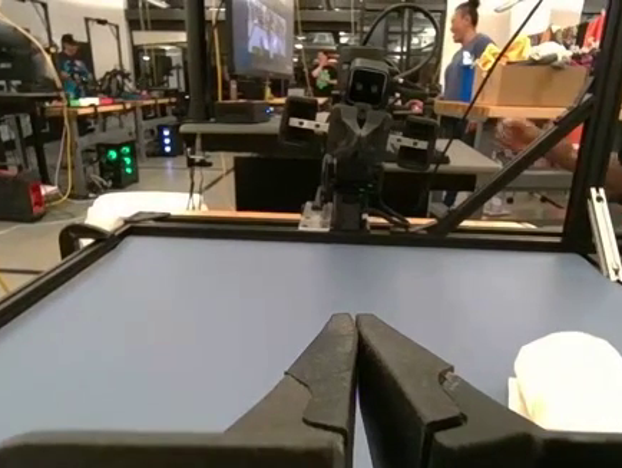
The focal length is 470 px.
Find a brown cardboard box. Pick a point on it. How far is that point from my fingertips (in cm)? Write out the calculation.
Where the fingertips would meet: at (355, 345), depth ~ 11.0 cm
Brown cardboard box: at (542, 86), depth ~ 172.6 cm
Forward = object depth - fingertip depth = 172.6 - 11.0 = 161.6 cm
Right of the fingertips ~ 85.3 cm
Down from the fingertips ~ -68.3 cm
Distance = sqrt(forward**2 + right**2 + down**2) = sqrt(161.6**2 + 85.3**2 + (-68.3)**2) = 195.1 cm
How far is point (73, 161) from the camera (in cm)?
404.2
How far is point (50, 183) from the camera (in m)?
4.047
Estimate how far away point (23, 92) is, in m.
3.629
